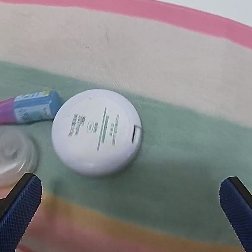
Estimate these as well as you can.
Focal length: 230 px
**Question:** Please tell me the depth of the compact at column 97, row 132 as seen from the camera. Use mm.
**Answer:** 133 millimetres

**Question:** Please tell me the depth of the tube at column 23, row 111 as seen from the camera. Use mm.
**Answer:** 140 millimetres

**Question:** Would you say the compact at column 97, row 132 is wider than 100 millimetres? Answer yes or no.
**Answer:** no

